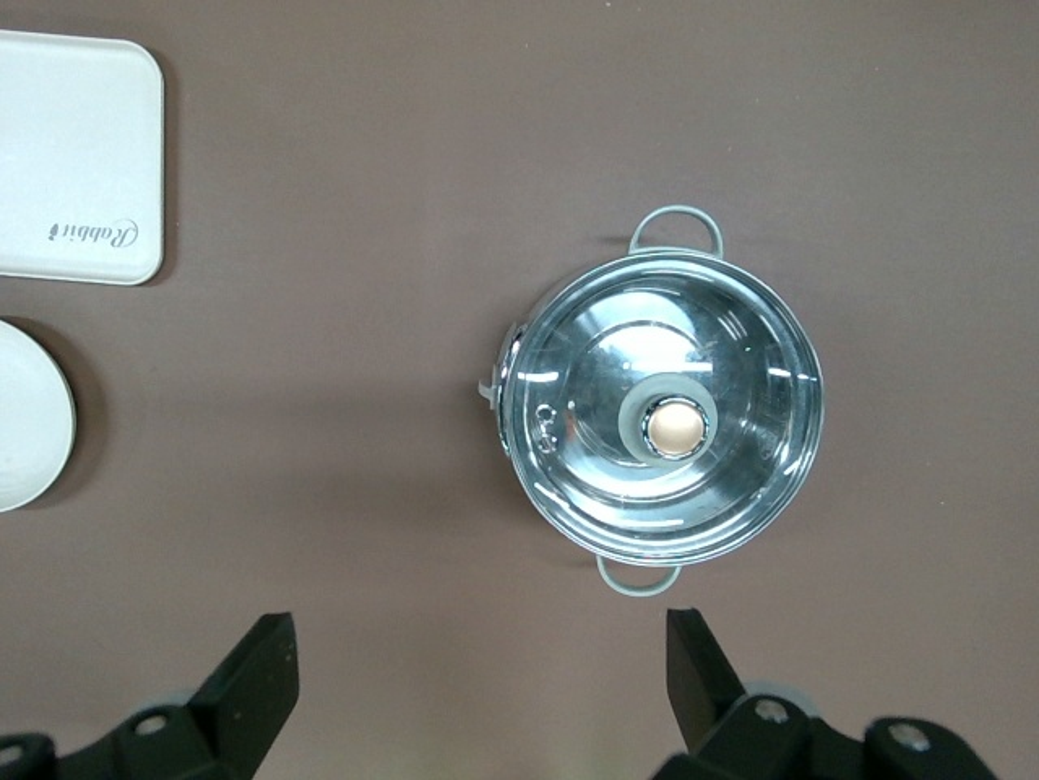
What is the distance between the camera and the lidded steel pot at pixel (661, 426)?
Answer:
Estimated at 42.7 centimeters.
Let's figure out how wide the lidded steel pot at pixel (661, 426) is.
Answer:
24.1 centimeters or so.
